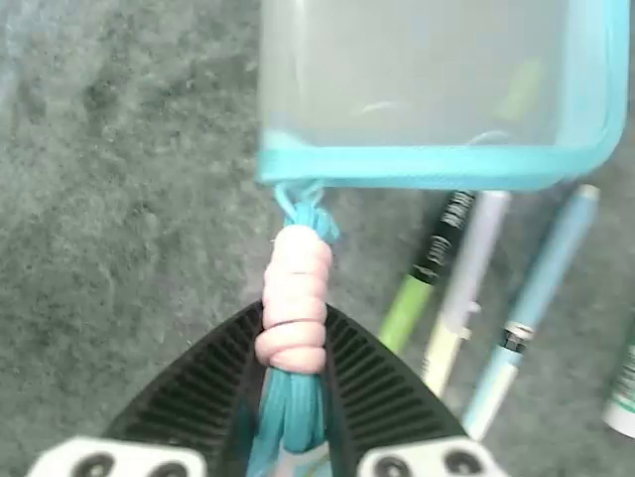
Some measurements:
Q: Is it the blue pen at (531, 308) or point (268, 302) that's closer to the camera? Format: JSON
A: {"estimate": "point (268, 302)"}
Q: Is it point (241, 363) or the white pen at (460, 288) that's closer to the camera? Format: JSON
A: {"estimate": "point (241, 363)"}
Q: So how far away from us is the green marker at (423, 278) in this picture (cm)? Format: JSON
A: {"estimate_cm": 20.3}
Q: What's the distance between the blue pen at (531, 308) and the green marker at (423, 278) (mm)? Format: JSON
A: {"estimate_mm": 52}
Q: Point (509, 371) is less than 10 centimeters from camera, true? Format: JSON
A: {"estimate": false}
